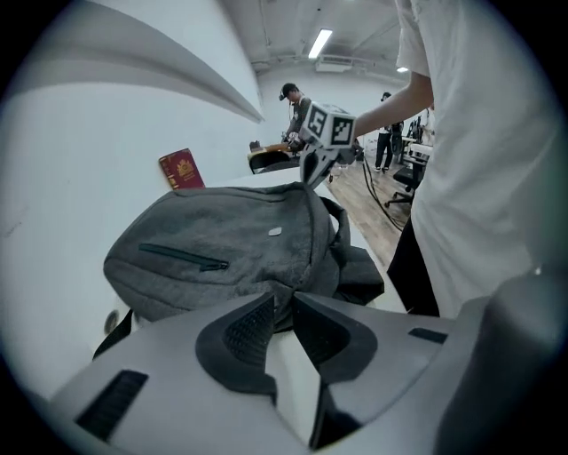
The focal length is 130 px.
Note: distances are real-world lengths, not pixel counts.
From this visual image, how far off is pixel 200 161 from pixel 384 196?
91.96 inches

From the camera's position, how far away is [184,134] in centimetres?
54.3

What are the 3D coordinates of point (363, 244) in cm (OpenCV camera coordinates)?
(13.7, 3.1, 21.0)

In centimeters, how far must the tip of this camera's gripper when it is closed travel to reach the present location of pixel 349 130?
27.7

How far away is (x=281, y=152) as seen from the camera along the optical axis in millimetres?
1319

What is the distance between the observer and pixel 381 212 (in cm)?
149.3

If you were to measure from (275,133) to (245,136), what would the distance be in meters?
2.480

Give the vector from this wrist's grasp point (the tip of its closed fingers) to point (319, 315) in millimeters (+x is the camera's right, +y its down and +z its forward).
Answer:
(15, 3, -36)

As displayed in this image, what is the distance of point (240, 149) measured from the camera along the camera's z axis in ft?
5.095

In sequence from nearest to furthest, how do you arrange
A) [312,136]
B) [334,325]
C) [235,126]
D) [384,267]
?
[334,325], [312,136], [384,267], [235,126]

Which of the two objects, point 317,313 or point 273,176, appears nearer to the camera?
point 317,313

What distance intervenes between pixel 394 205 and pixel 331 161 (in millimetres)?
1941

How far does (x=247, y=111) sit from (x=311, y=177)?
2.682 meters

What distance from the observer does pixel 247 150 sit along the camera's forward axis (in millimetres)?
1828

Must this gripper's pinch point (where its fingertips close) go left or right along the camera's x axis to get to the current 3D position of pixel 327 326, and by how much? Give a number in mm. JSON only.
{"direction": "right", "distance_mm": 19}

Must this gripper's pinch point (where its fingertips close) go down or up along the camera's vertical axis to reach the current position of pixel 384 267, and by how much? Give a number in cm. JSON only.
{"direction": "down", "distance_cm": 28.4}

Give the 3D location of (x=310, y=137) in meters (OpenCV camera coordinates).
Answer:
(0.056, -0.189, 0.250)

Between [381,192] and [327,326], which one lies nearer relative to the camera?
[327,326]

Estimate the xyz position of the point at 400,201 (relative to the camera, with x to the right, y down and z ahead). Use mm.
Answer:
(1572, -345, 1452)

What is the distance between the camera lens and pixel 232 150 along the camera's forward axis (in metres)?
1.268

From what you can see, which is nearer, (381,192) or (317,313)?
(317,313)

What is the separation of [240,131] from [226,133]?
2.043 ft

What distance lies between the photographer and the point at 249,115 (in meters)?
2.210

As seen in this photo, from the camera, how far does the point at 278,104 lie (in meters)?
3.237

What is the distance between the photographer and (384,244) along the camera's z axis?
111.8cm

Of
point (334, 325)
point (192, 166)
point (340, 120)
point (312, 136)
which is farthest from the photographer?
point (192, 166)

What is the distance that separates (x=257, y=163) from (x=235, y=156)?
10.22 inches
